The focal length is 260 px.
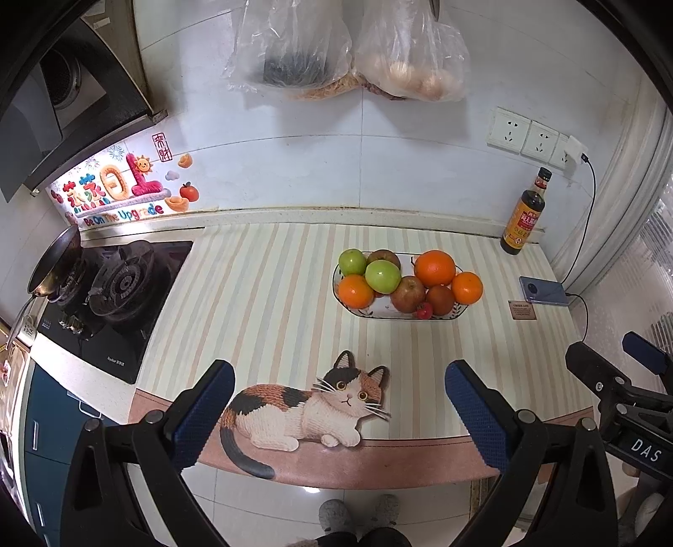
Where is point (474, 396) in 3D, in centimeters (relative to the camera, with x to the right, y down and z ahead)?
(5.2, 4.2, 8.2)

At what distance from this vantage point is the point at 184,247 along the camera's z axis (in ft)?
1.965

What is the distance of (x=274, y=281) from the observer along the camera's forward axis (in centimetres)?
52.7

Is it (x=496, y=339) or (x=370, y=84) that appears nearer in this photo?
(x=370, y=84)

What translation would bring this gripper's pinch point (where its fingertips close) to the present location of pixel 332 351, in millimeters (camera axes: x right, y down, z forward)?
(-11, 77, 305)

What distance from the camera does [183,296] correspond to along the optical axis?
1.666ft

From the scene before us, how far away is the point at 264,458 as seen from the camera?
32.5cm

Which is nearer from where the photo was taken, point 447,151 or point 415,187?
point 447,151

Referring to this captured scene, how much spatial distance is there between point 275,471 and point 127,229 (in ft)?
2.795

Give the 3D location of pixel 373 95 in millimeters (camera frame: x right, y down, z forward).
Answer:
(63, -343, 371)

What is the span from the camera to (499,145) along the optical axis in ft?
1.328

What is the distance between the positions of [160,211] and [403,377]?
770mm

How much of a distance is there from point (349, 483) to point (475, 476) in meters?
0.206

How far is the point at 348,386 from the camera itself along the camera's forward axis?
39.7 cm

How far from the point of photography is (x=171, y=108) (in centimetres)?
36.6

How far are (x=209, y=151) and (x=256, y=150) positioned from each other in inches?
4.60

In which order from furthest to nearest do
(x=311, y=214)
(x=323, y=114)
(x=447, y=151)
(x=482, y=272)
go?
(x=311, y=214) > (x=482, y=272) > (x=447, y=151) > (x=323, y=114)

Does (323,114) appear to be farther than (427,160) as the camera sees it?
No

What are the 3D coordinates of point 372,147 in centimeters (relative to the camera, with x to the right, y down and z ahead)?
(6.8, -27.8, 46.5)

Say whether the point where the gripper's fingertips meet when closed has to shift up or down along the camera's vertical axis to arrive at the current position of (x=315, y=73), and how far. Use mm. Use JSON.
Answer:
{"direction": "up", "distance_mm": 338}

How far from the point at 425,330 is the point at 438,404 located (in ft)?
0.463

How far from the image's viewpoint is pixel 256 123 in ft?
1.393

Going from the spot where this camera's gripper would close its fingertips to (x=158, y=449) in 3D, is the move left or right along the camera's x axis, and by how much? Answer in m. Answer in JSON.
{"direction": "left", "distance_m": 0.052}

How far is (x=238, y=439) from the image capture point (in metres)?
0.341

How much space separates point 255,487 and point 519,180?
1.425 m

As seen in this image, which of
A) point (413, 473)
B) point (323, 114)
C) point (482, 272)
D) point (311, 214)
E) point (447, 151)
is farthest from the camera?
point (311, 214)

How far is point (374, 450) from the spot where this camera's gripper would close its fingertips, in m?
0.301
